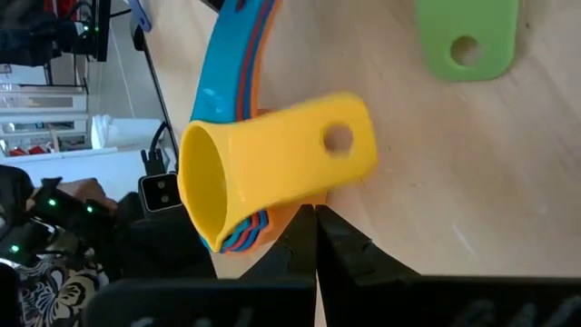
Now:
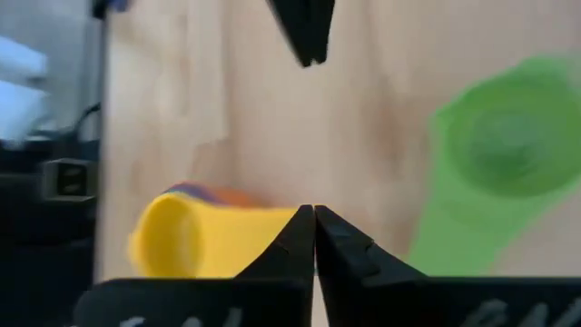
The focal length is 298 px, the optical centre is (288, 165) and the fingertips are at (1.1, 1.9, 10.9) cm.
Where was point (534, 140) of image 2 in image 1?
out of view
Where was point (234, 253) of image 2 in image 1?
[264, 172]
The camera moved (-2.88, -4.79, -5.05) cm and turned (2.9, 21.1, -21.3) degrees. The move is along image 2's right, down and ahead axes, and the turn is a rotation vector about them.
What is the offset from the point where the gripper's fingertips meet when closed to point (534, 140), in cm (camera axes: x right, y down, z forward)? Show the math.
In image 1: out of view, so can't triangulate
Depth by eye: about 15.4 cm
Right of the camera: about 12.9 cm
Down from the camera: about -1.3 cm
Offset = (right, down, depth) - fingertips = (12.9, -1.3, 15.4) - (1.1, 1.9, 10.9) = (11.8, -3.2, 4.5) cm
Between the fingers? no
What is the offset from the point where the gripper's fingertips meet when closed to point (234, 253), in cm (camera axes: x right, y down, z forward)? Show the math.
In image 1: (264, 172)
Lens distortion: small
Corrected for the turn = (264, 172) rotated by (-2.9, -21.1, 21.3) degrees = (143, 156)
Shift in y = 156 - 253 = -97 px
Pixels from centre = 156 - 165 = -9 px
Depth = (focal length * move down - pixels from centre * move ahead) / shift = (298 * (-4.79) - (-9) * (-5.05)) / (-97) = (-1427.42 - 45.45) / (-97) = -1472.87 / (-97) = 15.2 cm
Right of the camera = (x - centre x) * depth / focal length = (234 - 288) * 15.2 / 298 = -2.8 cm
Down from the camera = (y - centre y) * depth / focal length = (253 - 165) * 15.2 / 298 = 4.5 cm
Offset = (right, down, depth) - fingertips = (-2.8, 4.5, 15.2) - (1.1, 1.9, 10.9) = (-3.9, 2.6, 4.3) cm
Between the fingers? no
